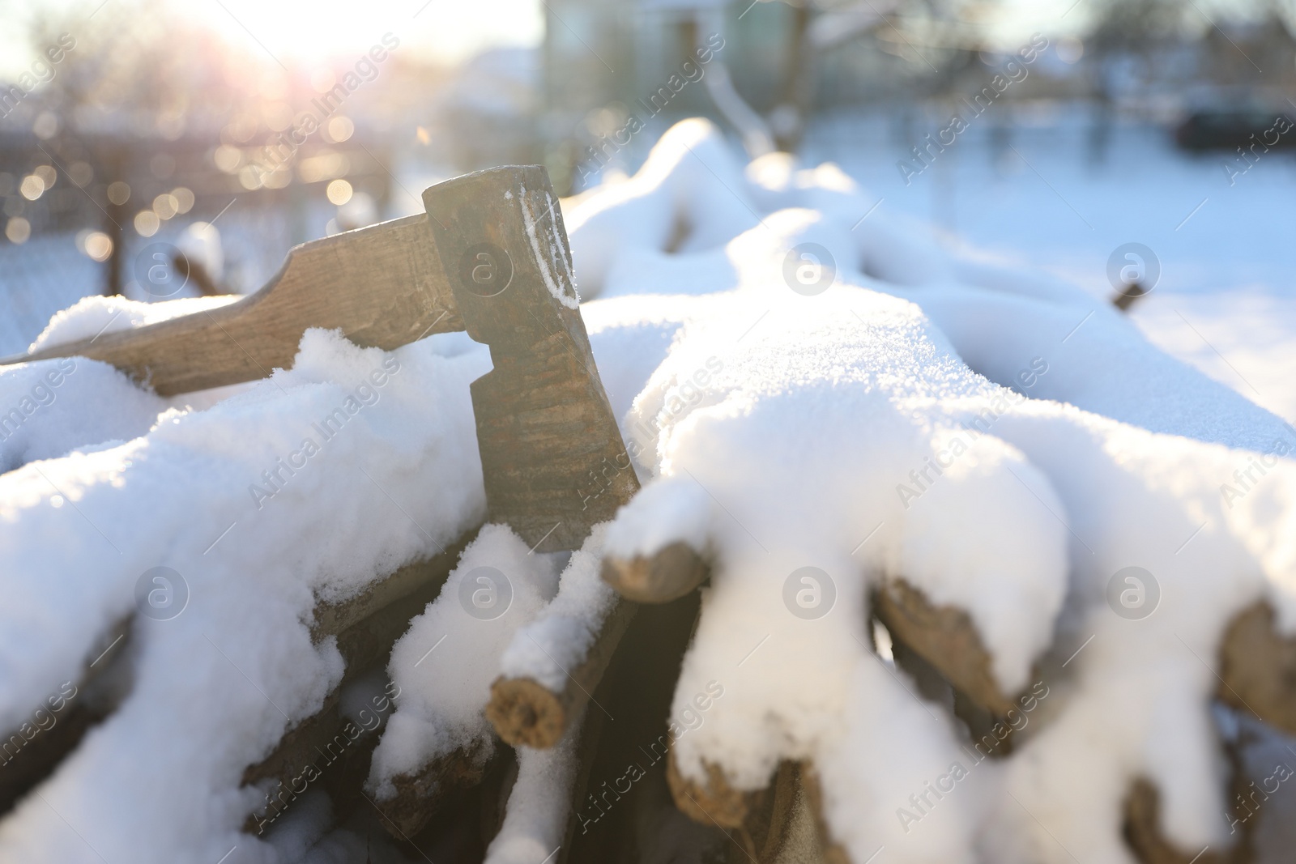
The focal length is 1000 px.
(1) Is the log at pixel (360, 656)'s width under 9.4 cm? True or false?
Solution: True
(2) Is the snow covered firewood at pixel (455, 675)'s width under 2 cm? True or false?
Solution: False
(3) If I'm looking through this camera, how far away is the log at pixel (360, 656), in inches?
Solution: Depth: 19 in.
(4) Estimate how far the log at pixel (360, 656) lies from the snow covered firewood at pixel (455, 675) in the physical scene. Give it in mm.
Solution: It comes to 48 mm.
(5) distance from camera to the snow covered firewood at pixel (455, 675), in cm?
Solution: 46 cm, roughly.
